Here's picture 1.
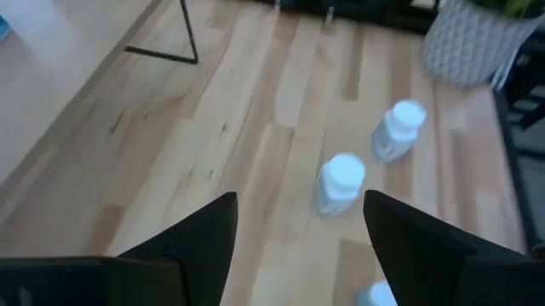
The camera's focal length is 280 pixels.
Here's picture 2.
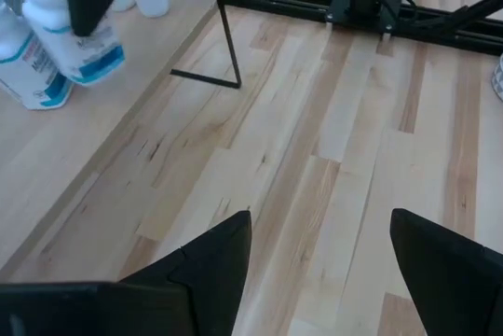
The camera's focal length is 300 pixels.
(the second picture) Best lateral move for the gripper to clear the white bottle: right.
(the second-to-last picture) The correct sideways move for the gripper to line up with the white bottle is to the right.
